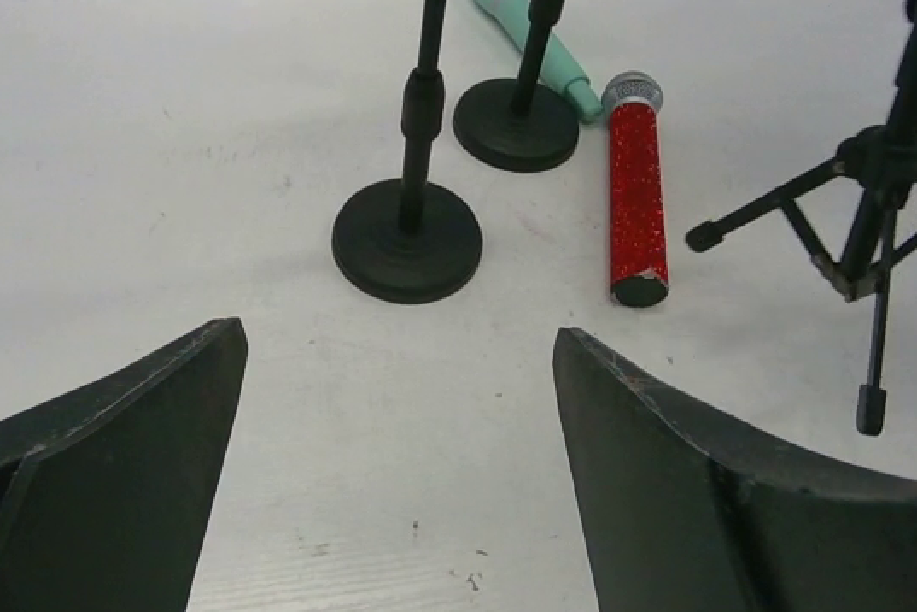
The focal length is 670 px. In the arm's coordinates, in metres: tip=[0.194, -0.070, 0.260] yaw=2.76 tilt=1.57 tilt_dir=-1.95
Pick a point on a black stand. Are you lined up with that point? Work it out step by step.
Black stand: at (408, 236)
Going straight down, the gripper lands at: (368, 604)
Error right in the image ≈ 0.012 m
Error up in the image ≈ 0.235 m
Image right, in the arm's axes = (cos(yaw), sin(yaw)) = (cos(2.76), sin(2.76)) = (-0.928, 0.372)
Image up, in the arm's axes = (-sin(yaw), cos(yaw)) = (-0.372, -0.928)
Move = error right × image right + error up × image up = 0.012 × (-0.928, 0.372) + 0.235 × (-0.372, -0.928) = (-0.099, -0.214) m
Goal = tip + move = (0.194, -0.070) + (-0.099, -0.214) = (0.095, -0.284) m
Length of the move = √((-0.099)² + (-0.214)²) = 0.236 m
Lined up (within 0.02 m)? 0.236 ≥ 0.02, so no
